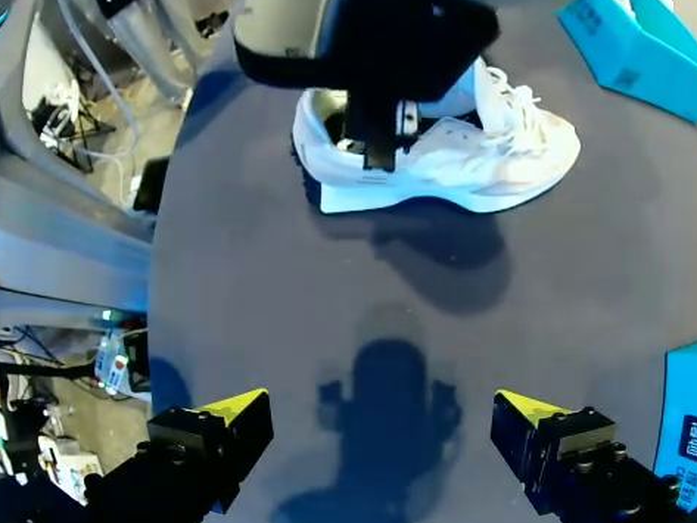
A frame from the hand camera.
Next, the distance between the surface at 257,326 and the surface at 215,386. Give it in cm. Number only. 8.6
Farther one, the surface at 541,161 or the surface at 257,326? surface at 257,326
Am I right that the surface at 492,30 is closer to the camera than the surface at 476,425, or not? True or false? True
